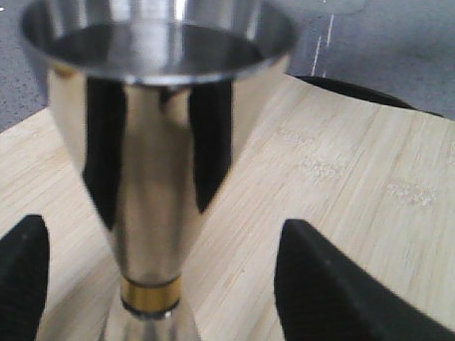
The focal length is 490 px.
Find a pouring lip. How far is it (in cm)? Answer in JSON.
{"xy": [273, 46], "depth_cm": 8.7}
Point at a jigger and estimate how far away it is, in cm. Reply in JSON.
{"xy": [180, 95], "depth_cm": 6.7}
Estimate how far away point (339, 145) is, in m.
0.26
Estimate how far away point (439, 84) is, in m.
0.36
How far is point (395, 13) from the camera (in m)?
0.49
